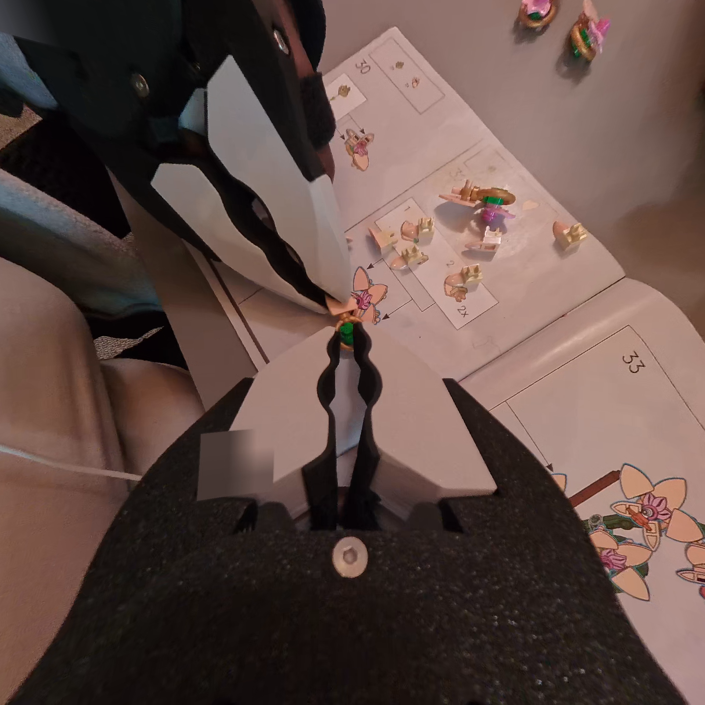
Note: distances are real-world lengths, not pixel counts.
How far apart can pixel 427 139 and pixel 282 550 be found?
201mm

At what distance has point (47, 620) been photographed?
10.5 centimetres

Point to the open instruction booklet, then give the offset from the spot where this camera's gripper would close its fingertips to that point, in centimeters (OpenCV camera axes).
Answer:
(534, 343), offset (8.8, 0.6, -0.2)

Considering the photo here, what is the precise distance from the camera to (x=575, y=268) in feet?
0.47

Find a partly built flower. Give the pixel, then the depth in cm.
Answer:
(492,206), 14.7 cm

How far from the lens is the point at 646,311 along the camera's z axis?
133 mm

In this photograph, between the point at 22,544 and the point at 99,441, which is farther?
the point at 99,441

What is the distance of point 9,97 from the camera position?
0.20m

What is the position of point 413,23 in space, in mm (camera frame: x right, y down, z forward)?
(37, -202, 181)

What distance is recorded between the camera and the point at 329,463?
73 millimetres

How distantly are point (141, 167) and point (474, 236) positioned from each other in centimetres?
15.5

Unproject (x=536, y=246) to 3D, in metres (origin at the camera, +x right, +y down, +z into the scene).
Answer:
(0.093, -0.053, 0.149)

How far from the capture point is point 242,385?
9.1cm

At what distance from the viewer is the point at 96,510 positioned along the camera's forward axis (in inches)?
5.16

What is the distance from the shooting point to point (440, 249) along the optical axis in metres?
0.16

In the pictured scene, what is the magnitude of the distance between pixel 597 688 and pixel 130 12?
179mm

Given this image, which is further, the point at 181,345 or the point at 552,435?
the point at 181,345

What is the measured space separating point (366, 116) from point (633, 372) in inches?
7.63

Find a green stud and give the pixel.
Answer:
(346,330)

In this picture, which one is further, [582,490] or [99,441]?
[99,441]
